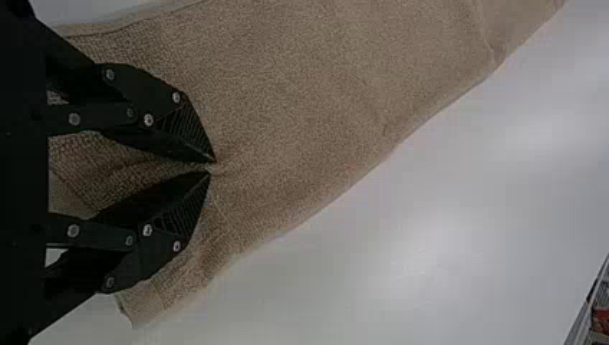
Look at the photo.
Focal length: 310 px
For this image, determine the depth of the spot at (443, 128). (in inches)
~12.6 in
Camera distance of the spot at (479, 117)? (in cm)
~34.9 cm
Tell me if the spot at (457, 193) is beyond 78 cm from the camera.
Nope
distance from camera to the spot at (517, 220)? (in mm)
~353 mm
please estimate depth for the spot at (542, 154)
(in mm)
~398 mm
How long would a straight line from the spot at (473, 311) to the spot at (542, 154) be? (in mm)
~233 mm
